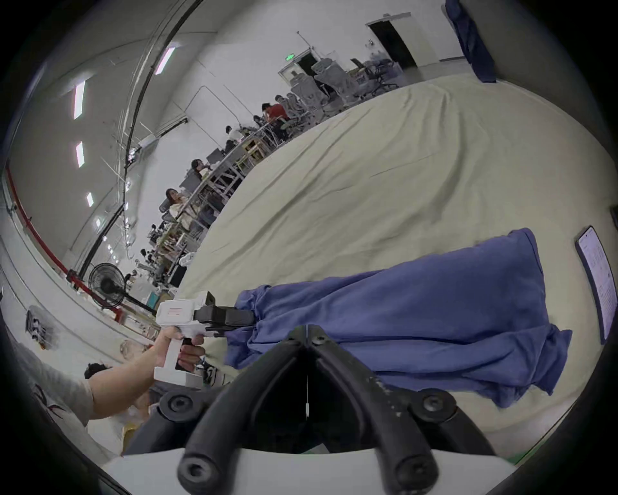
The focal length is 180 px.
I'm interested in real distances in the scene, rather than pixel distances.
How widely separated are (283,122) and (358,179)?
4782mm

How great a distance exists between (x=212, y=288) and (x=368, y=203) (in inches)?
21.62

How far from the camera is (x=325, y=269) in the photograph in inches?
12.60

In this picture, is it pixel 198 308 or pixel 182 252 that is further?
pixel 182 252

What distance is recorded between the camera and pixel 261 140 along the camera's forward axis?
463.0cm

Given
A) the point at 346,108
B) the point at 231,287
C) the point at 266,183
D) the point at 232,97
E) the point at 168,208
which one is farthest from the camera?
the point at 232,97

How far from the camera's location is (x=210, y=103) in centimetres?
557.0

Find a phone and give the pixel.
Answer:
(598, 285)

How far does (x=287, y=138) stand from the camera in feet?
14.668

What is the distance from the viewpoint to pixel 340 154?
1.856ft

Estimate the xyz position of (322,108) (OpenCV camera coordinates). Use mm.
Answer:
(279, -2978, 3172)

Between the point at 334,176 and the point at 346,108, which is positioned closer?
the point at 334,176

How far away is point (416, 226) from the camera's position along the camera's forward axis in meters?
0.255

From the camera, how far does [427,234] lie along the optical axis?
0.235 metres

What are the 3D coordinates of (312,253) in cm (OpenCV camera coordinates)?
(0.5, 1.2, 36.6)

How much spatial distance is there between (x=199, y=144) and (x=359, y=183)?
10.481 m

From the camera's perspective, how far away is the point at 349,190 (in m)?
0.416

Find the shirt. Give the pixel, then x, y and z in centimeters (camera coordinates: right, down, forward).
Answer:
[419,308], at (9.4, 5.2, 13.3)

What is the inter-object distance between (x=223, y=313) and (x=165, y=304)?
0.146m

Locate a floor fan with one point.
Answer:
(107, 285)
